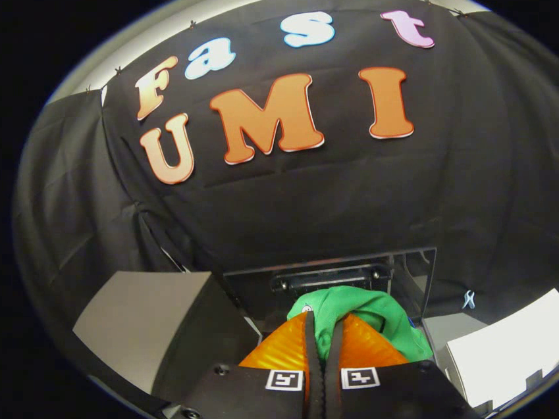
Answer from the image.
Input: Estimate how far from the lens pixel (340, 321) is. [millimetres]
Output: 109mm
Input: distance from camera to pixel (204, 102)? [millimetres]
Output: 740mm
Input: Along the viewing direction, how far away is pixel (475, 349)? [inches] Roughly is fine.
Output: 9in
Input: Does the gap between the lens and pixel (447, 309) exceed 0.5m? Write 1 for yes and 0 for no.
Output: 1
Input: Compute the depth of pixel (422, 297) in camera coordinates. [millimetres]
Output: 316mm
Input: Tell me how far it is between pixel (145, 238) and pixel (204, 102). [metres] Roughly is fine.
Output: 0.89m
